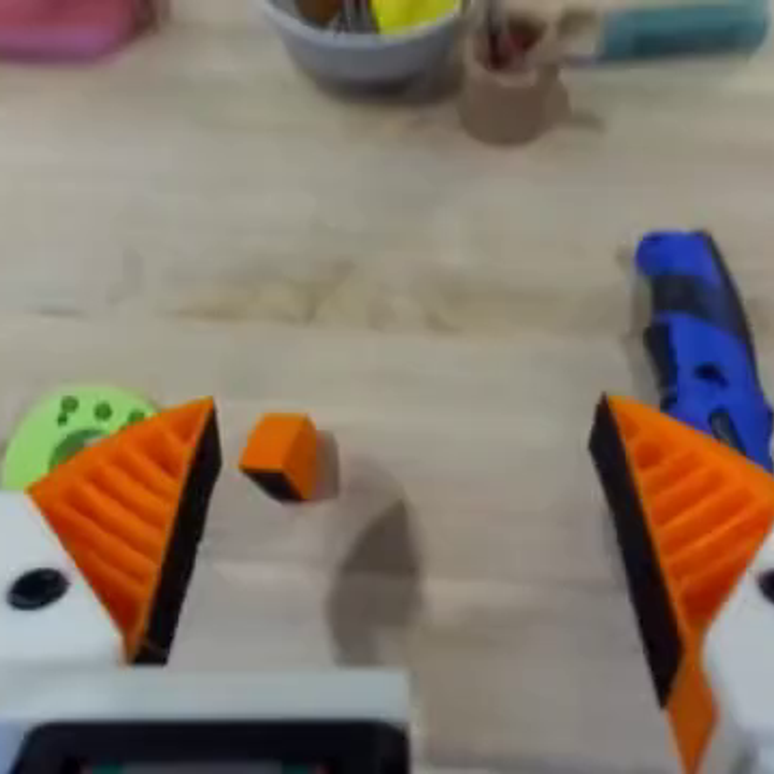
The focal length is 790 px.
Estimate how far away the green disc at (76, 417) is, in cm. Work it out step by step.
Actual size ≈ 7.2 cm
Edge pixels: (3, 461), (125, 389)
Apparent size = √((125 - 3)² + (461 - 389)²) = 142 px
Depth = focal length × actual size / apparent size = 790 × 7.2 / 142 = 40.1 cm
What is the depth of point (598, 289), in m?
0.45
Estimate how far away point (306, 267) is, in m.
0.47
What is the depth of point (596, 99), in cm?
50.1
